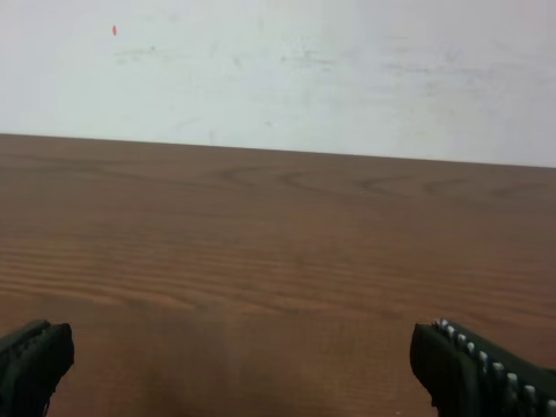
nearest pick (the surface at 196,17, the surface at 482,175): surface at 196,17
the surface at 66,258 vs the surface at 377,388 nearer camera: surface at 377,388
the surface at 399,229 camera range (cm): 45.4
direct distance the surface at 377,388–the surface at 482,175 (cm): 45.7
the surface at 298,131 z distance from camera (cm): 60.6
